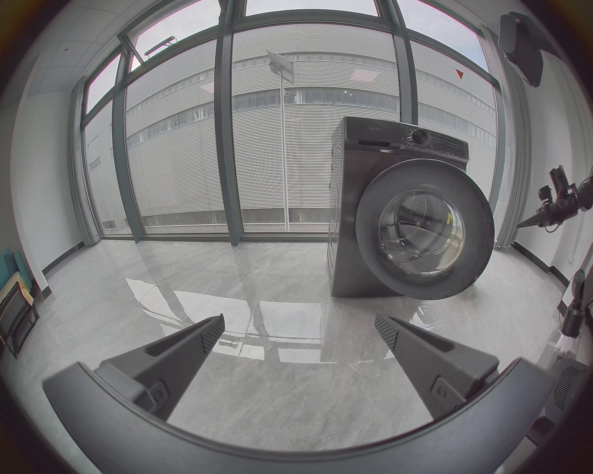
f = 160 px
Q1. What's the distance to the surface at (323, 320) from the camera position?
a) 69.4 centimetres
b) 37.6 centimetres
A1. a) 69.4 centimetres

Q2. How far is the surface at (256, 139) from the surface at (347, 93)?
a) 148.3 centimetres
b) 82.1 centimetres
A2. b) 82.1 centimetres

Q3. I want the one farther from the camera, the surface at (256, 139) or the surface at (364, 165).
a) the surface at (364, 165)
b) the surface at (256, 139)
A3. b) the surface at (256, 139)

